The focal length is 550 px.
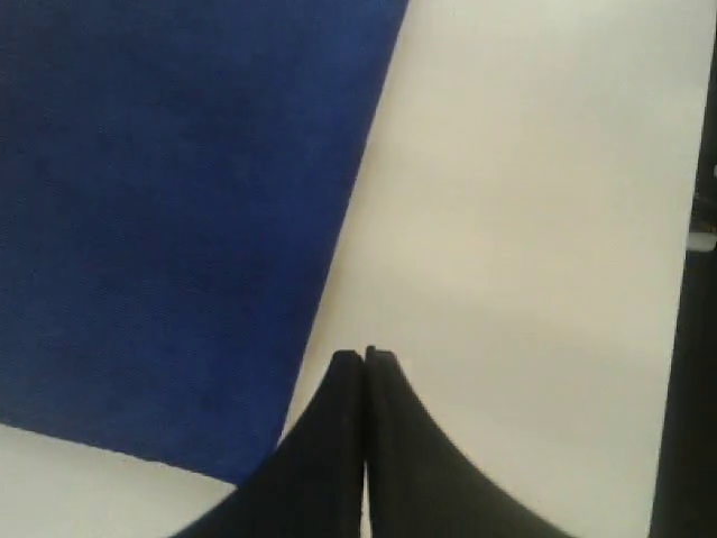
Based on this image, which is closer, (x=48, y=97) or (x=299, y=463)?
(x=299, y=463)

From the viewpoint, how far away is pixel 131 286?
0.24 meters

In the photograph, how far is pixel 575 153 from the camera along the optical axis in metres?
0.30

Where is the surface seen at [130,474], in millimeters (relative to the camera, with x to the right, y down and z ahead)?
(-97, 87, 240)

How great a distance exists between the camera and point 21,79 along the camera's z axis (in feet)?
0.79

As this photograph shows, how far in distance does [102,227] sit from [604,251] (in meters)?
0.25

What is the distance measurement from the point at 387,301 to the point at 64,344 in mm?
143

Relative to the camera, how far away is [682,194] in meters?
0.31

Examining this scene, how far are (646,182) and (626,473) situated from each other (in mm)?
154

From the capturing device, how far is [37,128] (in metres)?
0.24

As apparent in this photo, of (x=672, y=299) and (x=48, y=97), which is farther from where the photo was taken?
(x=672, y=299)

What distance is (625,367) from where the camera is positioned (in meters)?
0.29

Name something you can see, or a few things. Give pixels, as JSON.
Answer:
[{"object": "blue towel", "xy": [168, 224]}]

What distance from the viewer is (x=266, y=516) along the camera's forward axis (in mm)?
64

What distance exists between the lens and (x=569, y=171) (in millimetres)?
300

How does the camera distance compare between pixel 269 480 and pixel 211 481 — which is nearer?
pixel 269 480

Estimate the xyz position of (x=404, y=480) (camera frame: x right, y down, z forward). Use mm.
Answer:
(6, 27, 72)

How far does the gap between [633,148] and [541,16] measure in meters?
0.09
